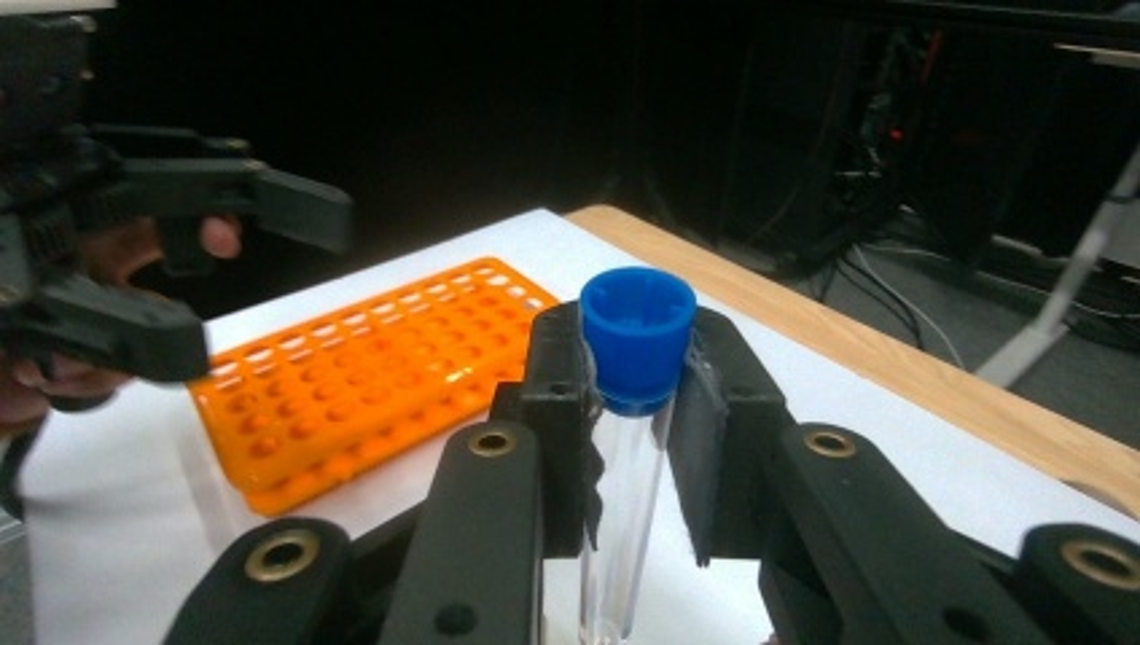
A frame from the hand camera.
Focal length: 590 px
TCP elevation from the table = 0.226 m
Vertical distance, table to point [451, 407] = 0.020 m
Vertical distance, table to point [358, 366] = 0.047 m
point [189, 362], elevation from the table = 0.193 m
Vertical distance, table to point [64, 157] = 0.222 m
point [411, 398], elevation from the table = 0.047 m
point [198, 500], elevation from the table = 0.000 m
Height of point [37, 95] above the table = 0.242 m
